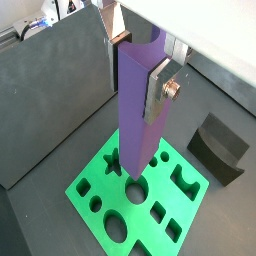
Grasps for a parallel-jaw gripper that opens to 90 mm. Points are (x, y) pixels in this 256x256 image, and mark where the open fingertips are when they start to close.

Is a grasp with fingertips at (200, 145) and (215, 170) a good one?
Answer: No

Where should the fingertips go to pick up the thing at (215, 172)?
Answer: [[228, 159], [234, 191]]

